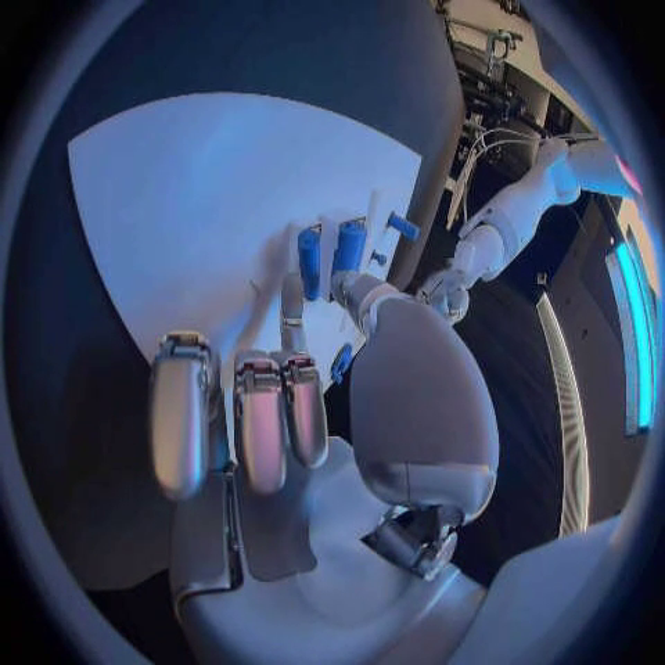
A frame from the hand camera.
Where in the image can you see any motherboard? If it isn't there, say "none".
none
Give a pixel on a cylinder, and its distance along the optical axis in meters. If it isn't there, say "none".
(311, 258), 0.13 m
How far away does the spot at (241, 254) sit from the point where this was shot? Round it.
Approximately 0.11 m.
